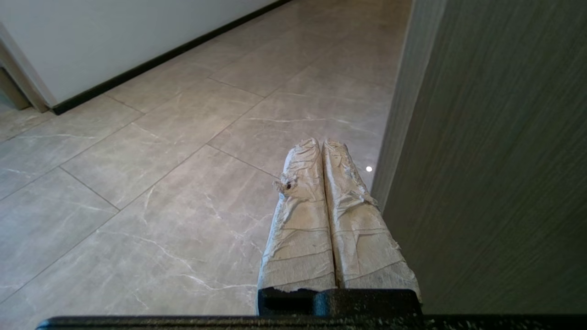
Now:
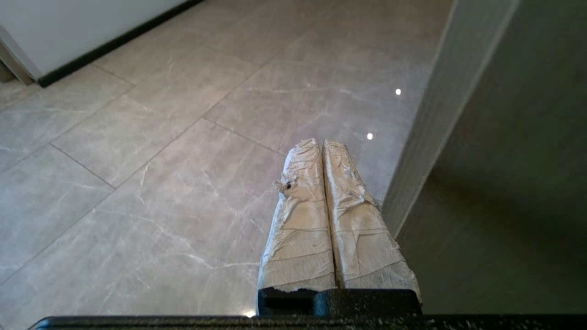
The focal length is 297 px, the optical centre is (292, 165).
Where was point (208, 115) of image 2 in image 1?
[213, 142]
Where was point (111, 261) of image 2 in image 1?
[111, 282]
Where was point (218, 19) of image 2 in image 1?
[224, 54]
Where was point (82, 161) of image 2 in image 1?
[89, 183]
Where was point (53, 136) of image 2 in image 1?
[63, 160]
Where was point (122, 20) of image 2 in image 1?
[136, 55]
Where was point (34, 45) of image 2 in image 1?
[53, 76]
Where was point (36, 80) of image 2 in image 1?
[51, 108]
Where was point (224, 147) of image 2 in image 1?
[227, 172]
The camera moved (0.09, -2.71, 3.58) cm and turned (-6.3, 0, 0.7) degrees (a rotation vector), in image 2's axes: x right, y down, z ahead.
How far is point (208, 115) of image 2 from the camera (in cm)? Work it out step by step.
Same point in image 1: (213, 142)
Lens distortion: small
With the camera's turn undone = (213, 142) rotated by (6.3, 0, -0.7) degrees = (211, 110)
Shift in y = 110 - 115 = -5 px, too small to triangulate
Estimated depth ≈ 118.3 cm
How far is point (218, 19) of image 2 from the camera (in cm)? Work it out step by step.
Same point in image 1: (224, 54)
Lens distortion: small
With the camera's turn undone = (224, 54) rotated by (6.3, 0, -0.7) degrees = (219, 16)
Shift in y = 16 - 19 = -3 px, too small to triangulate
Estimated depth ≈ 171.5 cm
